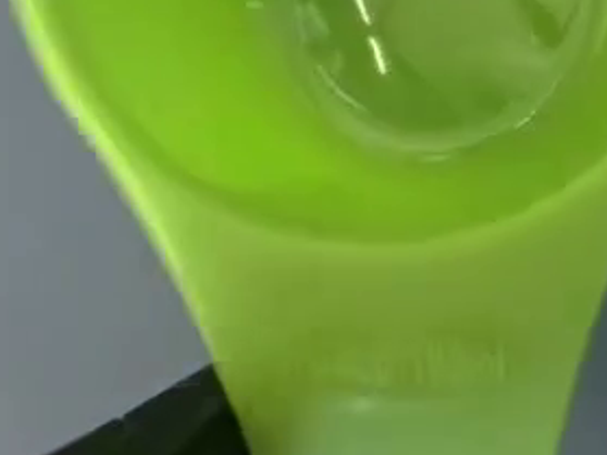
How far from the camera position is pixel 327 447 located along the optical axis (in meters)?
0.08

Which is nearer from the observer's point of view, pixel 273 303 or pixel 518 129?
pixel 273 303

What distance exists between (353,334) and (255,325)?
0.01 metres

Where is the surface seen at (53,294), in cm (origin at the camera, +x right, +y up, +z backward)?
(-4.2, -1.2, -12.9)

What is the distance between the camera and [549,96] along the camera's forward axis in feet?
0.33

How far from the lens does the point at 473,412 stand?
7.7 centimetres

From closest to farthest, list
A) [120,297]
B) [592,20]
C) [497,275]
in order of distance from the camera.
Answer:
[497,275], [592,20], [120,297]

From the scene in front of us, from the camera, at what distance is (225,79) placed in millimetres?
99

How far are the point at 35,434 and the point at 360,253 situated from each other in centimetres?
8.5

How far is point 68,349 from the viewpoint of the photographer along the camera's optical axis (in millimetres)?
129

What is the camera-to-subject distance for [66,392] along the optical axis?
0.13m

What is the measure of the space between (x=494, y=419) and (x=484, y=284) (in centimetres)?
1.6

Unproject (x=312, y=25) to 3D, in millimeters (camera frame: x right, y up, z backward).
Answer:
(2, 31, -110)

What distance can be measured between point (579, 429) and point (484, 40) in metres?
0.06

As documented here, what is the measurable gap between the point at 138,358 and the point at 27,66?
0.170 feet

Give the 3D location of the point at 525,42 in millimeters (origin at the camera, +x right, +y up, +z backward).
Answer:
(33, 27, -101)

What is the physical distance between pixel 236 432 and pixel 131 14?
0.171 ft

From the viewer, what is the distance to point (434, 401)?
0.08m

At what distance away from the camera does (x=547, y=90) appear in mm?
100

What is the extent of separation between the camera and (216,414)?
0.08m

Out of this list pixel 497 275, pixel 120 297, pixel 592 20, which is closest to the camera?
pixel 497 275

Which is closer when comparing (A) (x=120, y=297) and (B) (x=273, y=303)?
(B) (x=273, y=303)

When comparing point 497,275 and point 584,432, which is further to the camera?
point 584,432
